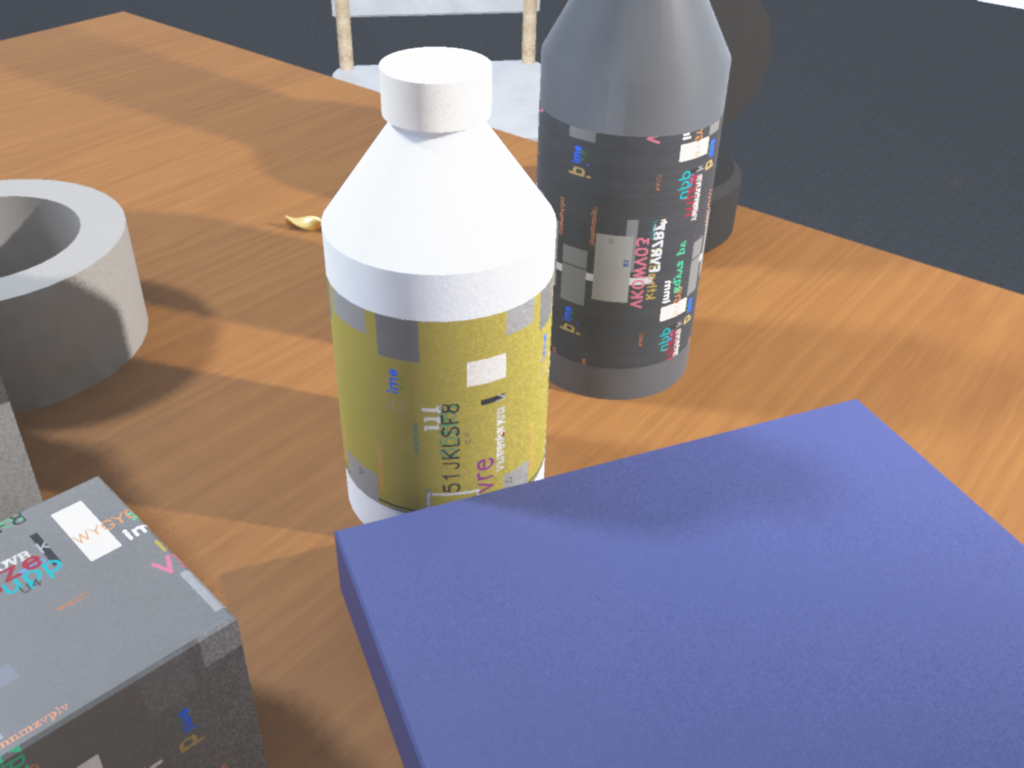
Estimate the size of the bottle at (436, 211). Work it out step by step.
True size: about 13.3 cm
Edges: (421, 48), (465, 497)
Size in pixels = sqrt((465 - 421)^2 + (497 - 48)^2) = 451 px
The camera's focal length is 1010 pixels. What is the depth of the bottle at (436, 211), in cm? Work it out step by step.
Distance = focal length * true size / size in pixels = 1010 * 13.3 / 451 = 29.8 cm
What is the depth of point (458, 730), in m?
0.24
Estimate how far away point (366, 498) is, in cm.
32.7
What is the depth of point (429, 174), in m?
0.27
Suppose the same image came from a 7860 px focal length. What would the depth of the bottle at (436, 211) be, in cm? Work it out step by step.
Distance = focal length * true size / size in pixels = 7860 * 13.3 / 451 = 231.8 cm
